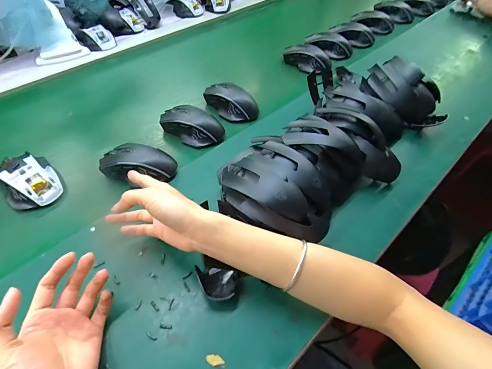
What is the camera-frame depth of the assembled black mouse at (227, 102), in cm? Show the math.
Edge pixels: (213, 84), (252, 121)
Real size across the view ~ 10.5 cm
Size in the image = sqrt((252 - 213)**2 + (121 - 84)**2) = 54 px
Focal length ~ 300 px
Depth = focal length * real size / size in the image = 300 * 10.5 / 54 = 58.3 cm
